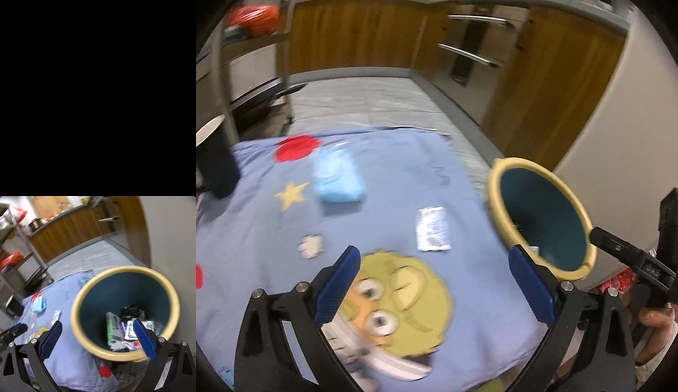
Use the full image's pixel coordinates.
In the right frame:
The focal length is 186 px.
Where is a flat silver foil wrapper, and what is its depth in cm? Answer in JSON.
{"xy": [432, 229], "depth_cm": 22.2}
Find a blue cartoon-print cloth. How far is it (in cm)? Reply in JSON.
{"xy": [392, 187], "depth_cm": 25.4}
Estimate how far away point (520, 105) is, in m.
0.547
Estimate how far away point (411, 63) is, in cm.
130.2
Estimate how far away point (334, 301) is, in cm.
7.0
